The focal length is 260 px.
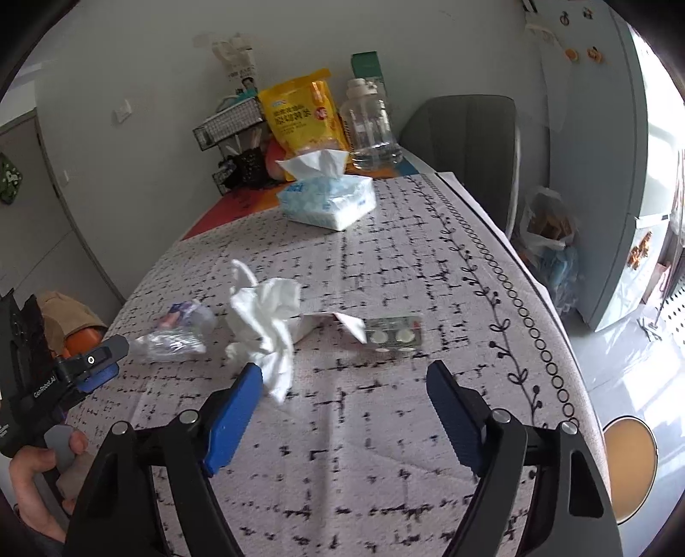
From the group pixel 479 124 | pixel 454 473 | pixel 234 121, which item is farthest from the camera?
pixel 234 121

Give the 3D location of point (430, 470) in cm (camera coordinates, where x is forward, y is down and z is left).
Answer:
(12.5, 10.5, -5.3)

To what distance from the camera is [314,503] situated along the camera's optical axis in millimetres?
125

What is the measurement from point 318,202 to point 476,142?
612 mm

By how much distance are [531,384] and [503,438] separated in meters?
0.133

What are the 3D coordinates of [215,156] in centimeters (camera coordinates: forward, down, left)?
(87.6, -56.1, 51.5)

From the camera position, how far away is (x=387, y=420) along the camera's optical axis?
0.159 metres

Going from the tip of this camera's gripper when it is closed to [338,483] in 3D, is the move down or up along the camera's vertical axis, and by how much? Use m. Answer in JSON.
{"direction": "down", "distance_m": 0.081}

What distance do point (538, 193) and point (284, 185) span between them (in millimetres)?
1027

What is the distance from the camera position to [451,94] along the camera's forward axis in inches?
28.03

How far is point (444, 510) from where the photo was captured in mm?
103

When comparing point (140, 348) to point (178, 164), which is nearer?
point (140, 348)

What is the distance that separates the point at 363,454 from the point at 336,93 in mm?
1014

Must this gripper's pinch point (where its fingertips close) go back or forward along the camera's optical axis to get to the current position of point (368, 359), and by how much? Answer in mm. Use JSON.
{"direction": "forward", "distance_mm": 71}

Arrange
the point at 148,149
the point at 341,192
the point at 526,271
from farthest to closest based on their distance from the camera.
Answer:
1. the point at 148,149
2. the point at 341,192
3. the point at 526,271

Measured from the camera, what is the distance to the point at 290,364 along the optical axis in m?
0.201

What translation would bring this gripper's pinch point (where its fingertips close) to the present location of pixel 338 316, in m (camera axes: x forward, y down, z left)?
(0.072, -0.019, 0.004)

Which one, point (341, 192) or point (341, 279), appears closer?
point (341, 279)

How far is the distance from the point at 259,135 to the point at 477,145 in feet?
2.265

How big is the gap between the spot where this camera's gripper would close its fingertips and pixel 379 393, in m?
0.063

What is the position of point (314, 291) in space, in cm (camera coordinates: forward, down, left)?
(28.2, -0.3, 3.0)

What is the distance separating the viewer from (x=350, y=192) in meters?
0.356

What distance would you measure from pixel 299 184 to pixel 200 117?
31.85 inches

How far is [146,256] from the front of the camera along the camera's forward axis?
116.5 cm

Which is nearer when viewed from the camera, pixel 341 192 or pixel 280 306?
pixel 280 306

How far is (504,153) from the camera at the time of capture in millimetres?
527

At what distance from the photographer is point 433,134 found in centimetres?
76.2
